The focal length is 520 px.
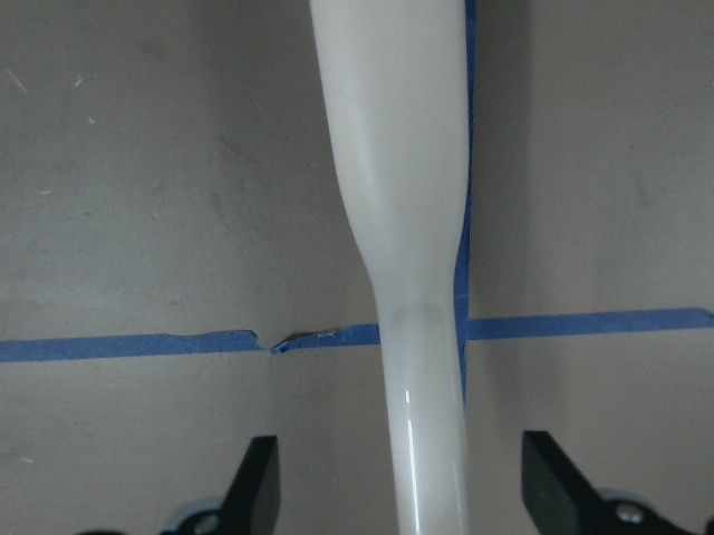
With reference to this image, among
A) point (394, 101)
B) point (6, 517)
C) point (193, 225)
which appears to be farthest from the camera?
point (6, 517)

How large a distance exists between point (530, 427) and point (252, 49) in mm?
196

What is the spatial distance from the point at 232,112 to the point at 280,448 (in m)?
0.149

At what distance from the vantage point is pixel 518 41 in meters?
0.179

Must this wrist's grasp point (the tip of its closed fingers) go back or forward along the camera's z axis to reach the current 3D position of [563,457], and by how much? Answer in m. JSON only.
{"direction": "back", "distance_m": 0.028}

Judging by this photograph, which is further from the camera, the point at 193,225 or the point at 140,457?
the point at 140,457

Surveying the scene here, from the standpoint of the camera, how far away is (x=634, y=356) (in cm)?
22.3

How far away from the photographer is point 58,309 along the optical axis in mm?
212

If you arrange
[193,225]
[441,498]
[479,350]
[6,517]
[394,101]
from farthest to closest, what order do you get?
[6,517], [479,350], [193,225], [441,498], [394,101]

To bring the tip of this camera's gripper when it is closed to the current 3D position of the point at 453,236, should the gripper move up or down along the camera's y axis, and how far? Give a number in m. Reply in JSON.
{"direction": "up", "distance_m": 0.067}

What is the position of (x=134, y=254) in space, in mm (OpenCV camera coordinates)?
(-88, -6, 204)

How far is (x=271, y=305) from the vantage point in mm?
213

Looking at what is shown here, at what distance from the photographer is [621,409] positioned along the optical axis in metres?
0.233

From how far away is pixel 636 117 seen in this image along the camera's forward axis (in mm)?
189

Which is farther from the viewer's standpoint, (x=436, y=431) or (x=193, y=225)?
(x=193, y=225)

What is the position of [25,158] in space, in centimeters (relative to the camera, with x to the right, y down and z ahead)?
(-12.3, -4.1, 19.1)

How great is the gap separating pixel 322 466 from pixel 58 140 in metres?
0.176

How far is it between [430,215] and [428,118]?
26 mm

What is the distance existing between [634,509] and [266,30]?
17.3 centimetres

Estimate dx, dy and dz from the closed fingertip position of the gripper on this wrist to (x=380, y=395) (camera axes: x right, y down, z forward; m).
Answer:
(-0.002, -0.002, 0.068)

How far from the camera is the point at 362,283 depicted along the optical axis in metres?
0.210

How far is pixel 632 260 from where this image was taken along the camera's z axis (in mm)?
208

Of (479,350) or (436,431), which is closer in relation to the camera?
(436,431)

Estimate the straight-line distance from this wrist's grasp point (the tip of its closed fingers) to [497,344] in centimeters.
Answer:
8.0

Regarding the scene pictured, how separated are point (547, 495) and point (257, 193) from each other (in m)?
0.139

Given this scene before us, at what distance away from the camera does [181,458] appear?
23.9cm

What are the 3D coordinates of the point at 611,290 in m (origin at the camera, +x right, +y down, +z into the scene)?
(0.104, 0.009, 0.213)
